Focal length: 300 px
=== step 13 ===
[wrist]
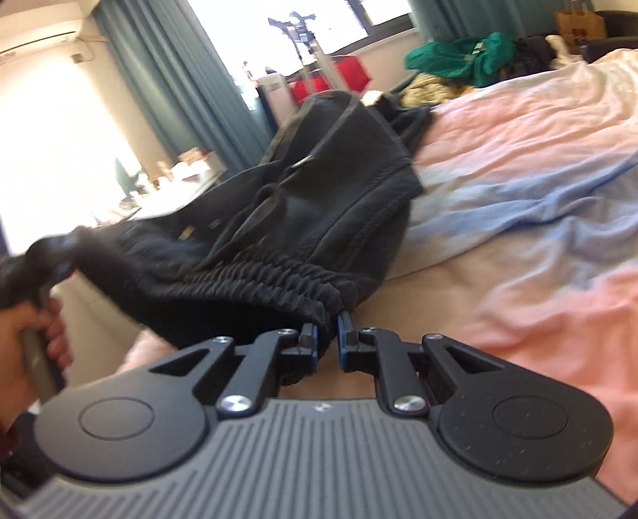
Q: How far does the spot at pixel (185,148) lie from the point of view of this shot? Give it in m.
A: 1.90m
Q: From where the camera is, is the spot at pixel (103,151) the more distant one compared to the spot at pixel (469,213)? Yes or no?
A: yes
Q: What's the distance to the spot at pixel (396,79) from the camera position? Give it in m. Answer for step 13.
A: 1.52m
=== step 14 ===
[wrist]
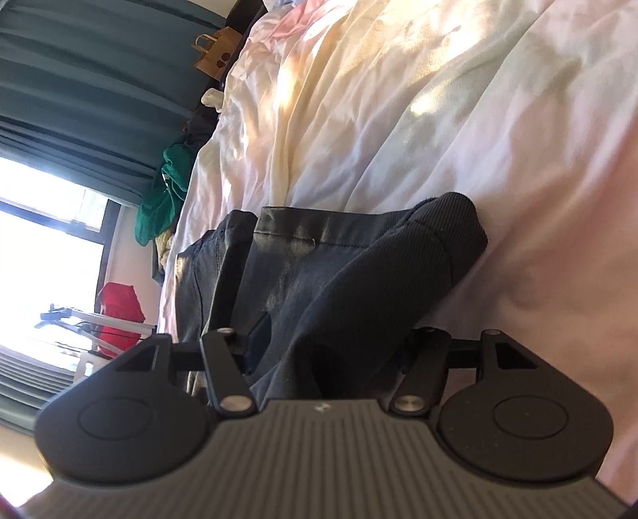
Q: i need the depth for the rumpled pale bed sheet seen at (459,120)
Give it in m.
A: 0.16m
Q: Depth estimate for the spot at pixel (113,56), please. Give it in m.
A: 1.11m
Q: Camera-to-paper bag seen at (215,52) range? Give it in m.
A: 1.24m
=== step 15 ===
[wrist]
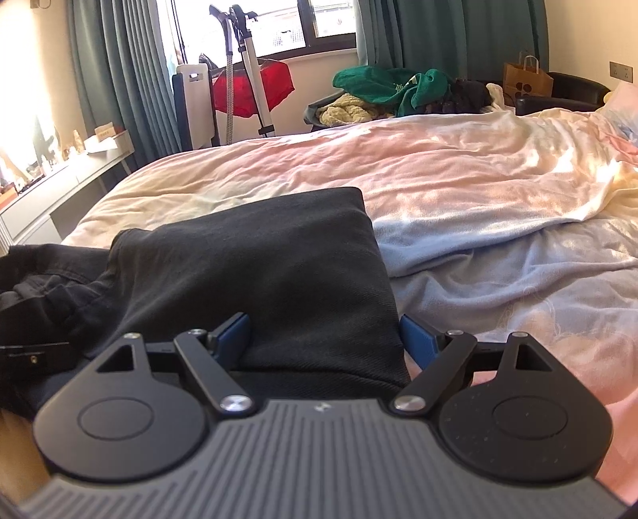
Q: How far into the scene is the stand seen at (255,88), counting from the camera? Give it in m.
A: 1.03m
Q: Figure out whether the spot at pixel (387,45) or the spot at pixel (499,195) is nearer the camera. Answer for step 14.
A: the spot at pixel (499,195)
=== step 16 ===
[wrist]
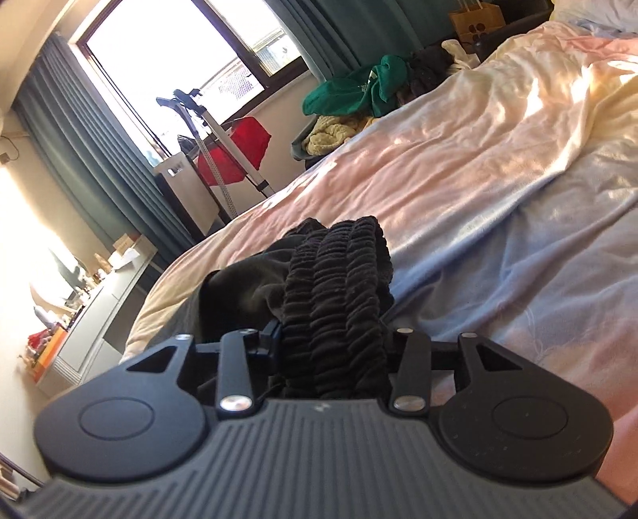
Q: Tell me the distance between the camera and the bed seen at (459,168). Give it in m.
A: 0.35m
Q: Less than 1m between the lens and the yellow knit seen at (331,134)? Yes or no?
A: no
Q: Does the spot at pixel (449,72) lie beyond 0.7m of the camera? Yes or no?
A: yes
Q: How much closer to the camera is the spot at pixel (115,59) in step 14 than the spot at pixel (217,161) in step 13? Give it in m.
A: 0.72m
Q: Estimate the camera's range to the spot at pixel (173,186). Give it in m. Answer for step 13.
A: 1.45m
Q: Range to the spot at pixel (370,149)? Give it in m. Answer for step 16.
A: 0.52m
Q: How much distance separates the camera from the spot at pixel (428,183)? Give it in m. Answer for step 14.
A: 0.17m
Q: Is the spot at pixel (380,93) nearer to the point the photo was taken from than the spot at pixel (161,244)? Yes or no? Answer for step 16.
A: yes
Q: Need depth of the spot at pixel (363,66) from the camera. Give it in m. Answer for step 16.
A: 1.40m
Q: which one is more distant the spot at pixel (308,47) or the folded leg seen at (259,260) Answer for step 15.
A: the spot at pixel (308,47)
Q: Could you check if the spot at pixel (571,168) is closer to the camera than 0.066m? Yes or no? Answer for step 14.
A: no
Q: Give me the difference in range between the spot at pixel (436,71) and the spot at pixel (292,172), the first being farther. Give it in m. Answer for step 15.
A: 0.63m
